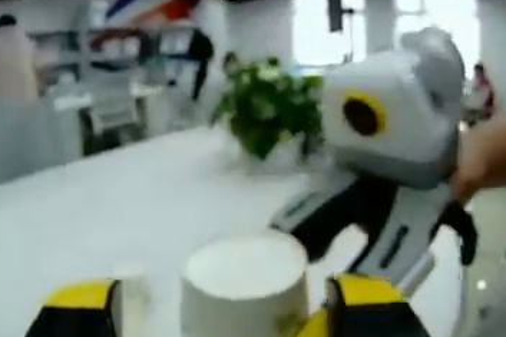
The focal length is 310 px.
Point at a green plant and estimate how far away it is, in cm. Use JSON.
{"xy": [271, 106], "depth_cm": 76.6}
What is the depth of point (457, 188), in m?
0.136
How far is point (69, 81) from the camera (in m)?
4.615
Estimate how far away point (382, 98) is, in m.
0.131
